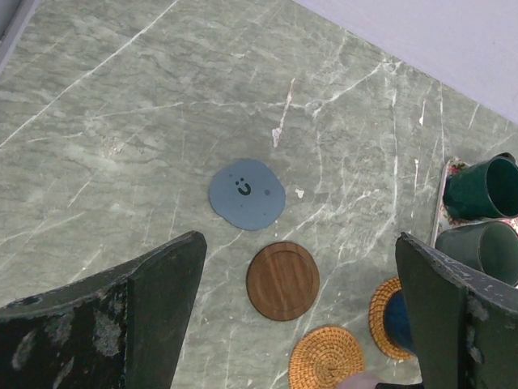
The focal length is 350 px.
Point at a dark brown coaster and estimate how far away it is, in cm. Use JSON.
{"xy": [283, 279], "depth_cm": 40.6}
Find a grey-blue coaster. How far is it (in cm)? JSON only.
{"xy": [245, 190], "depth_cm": 41.0}
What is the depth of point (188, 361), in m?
0.353
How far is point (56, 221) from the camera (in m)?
0.326
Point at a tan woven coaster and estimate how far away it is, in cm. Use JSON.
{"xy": [326, 360], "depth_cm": 41.1}
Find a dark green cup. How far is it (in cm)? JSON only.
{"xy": [486, 190], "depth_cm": 46.7}
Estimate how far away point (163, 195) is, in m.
0.372
